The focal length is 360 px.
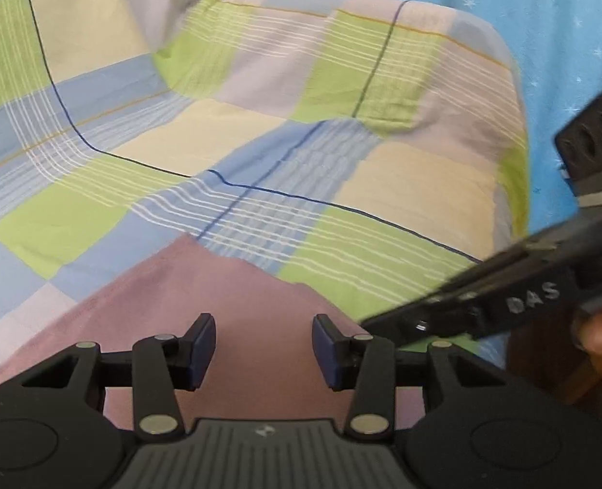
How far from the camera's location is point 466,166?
0.390 m

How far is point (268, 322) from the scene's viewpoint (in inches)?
7.60

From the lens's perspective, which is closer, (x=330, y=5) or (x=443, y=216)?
(x=443, y=216)

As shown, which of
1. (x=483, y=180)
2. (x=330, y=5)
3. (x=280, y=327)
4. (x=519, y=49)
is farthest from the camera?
(x=519, y=49)

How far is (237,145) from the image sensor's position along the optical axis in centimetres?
39.5

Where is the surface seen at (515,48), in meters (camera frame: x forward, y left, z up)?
(0.482, -0.386, 0.333)

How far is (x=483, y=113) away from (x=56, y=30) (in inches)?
22.65

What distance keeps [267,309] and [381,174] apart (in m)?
0.201

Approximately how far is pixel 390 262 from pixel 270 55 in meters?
0.360

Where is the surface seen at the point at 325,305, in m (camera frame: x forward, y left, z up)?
(0.201, -0.014, -0.034)

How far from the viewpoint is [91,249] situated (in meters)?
0.255

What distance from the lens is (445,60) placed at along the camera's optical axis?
38.6 centimetres

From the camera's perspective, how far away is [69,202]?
1.010 ft

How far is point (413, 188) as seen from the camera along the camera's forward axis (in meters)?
0.333

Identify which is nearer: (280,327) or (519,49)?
(280,327)

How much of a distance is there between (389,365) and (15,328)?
0.238 meters

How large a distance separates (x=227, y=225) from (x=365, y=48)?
31.1 centimetres

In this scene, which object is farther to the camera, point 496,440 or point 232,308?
point 232,308

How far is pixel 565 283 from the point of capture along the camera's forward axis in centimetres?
10.5

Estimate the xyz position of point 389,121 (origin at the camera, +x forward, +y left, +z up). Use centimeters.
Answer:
(42.1, -11.1, 15.0)

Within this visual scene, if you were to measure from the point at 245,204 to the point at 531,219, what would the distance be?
2.156ft

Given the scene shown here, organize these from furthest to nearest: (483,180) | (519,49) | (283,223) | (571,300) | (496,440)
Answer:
(519,49) > (483,180) > (283,223) > (571,300) > (496,440)

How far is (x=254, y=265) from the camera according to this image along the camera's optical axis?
225 millimetres
